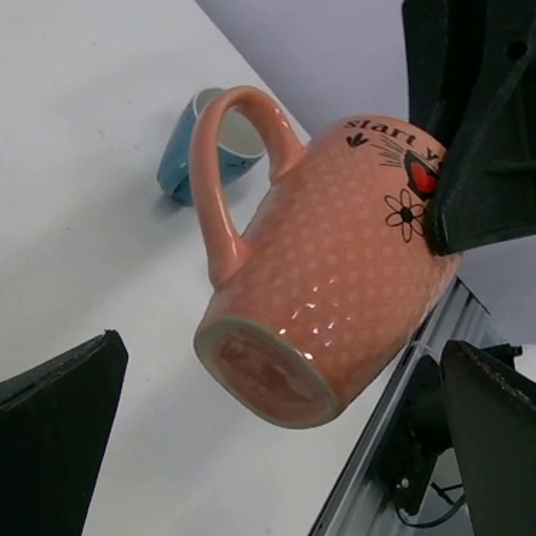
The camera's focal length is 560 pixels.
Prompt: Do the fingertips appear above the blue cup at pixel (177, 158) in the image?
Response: No.

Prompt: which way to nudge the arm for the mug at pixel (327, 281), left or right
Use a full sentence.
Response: The mug at pixel (327, 281) is positioned to the gripper's right.

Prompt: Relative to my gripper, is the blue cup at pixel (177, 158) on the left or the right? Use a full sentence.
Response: The side of the gripper that the blue cup at pixel (177, 158) is on is the left.

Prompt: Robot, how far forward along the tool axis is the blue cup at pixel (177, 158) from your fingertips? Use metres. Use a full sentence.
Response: The axial distance from the jaws to the blue cup at pixel (177, 158) is 0.328 m.

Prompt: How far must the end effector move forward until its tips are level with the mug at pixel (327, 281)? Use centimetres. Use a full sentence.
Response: Moving straight along its axis, the tool tip reaches the level of the mug at pixel (327, 281) after 1.3 cm.

